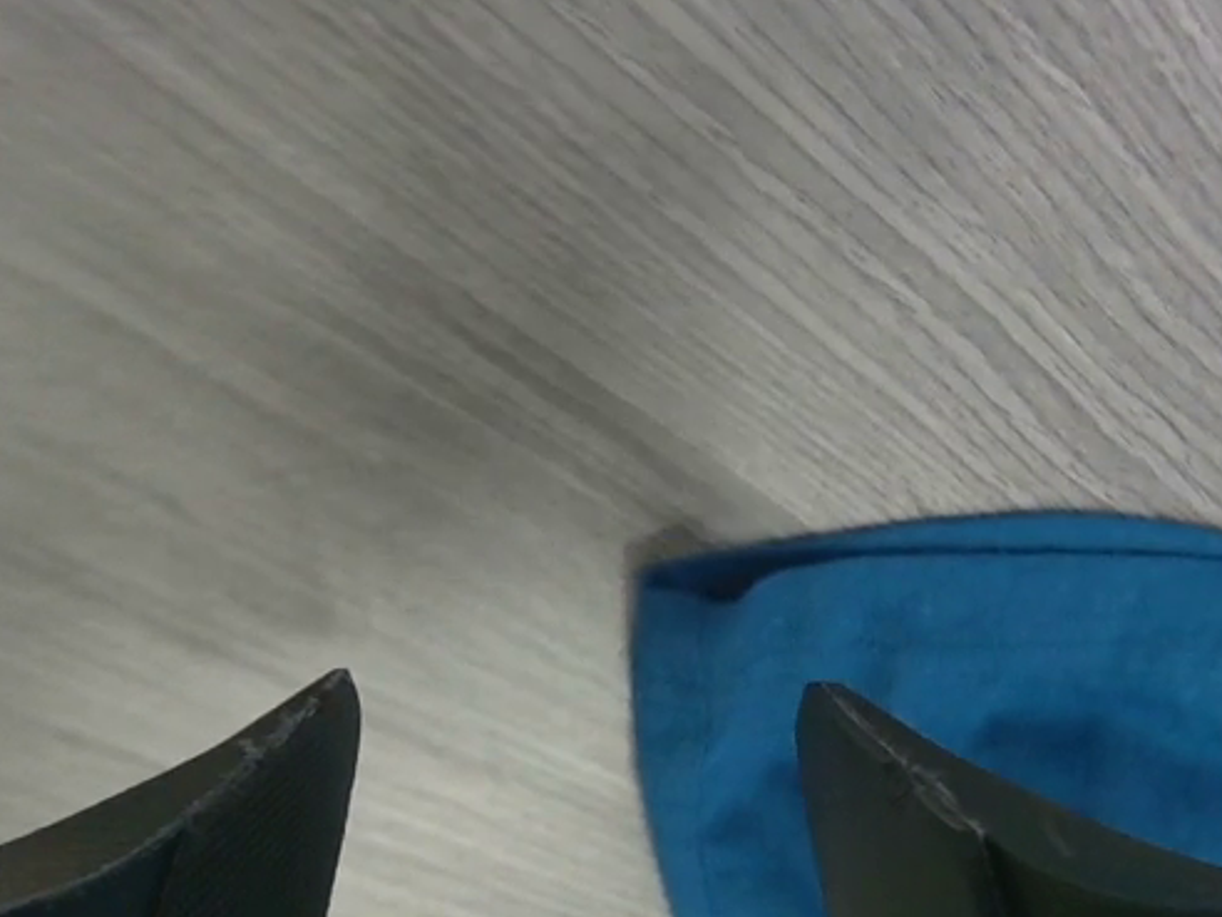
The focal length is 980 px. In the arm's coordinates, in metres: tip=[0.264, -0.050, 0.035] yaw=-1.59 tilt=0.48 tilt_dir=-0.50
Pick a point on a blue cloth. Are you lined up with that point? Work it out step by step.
Blue cloth: at (1181, 679)
Spot straight below the gripper: (554, 634)
Offset right in the picture ≈ 0.132 m
Offset up in the picture ≈ -0.023 m
Picture right, in the arm's axes = (cos(yaw), sin(yaw)) = (cos(-1.59), sin(-1.59)) = (-0.019, -1.000)
Picture up, in the arm's axes = (-sin(yaw), cos(yaw)) = (1.000, -0.019)
Move = offset right · picture right + offset up · picture up = 0.132 · (-0.019, -1.000) + (-0.023) · (1.000, -0.019) = (-0.026, -0.132) m
Goal = tip + move = (0.264, -0.050) + (-0.026, -0.132) = (0.238, -0.182) m
Distance to move = √((-0.026)² + (-0.132)²) = 0.135 m
Lined up (within 0.02 m)? 0.135 ≥ 0.02, so no
